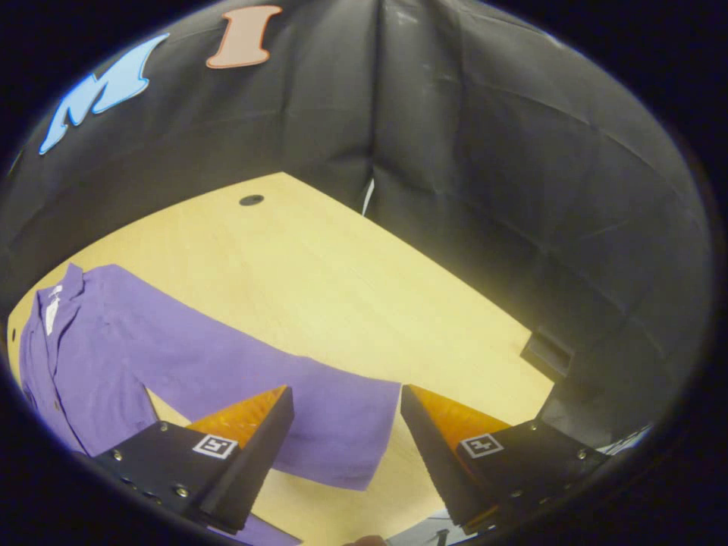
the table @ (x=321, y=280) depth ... 11.8 inches
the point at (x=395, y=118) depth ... 20.4 inches
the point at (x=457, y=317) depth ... 10.7 inches
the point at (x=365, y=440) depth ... 6.2 inches
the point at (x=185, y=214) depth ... 15.6 inches
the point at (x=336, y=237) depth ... 14.7 inches
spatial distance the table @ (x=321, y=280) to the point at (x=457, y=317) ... 6.9 inches
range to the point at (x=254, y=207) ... 16.9 inches
